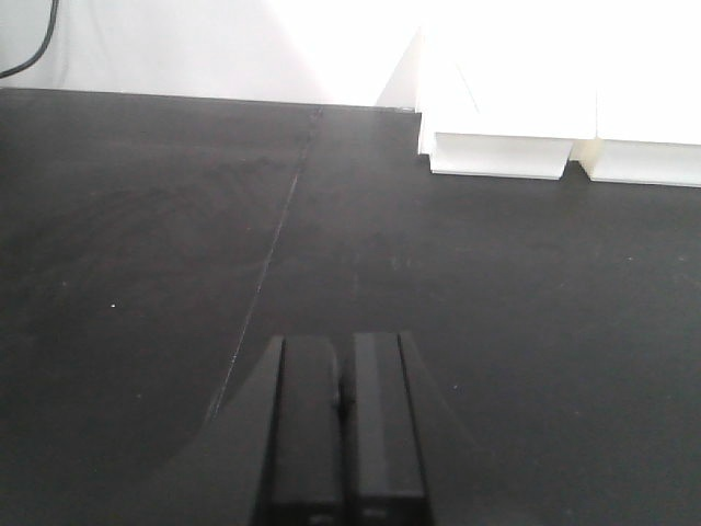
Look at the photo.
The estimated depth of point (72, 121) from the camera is 650 mm.
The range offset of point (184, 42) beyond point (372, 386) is 620 mm.
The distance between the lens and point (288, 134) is 631 mm.
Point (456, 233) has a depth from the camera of 454 mm.
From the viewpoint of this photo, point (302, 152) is 586 mm away.
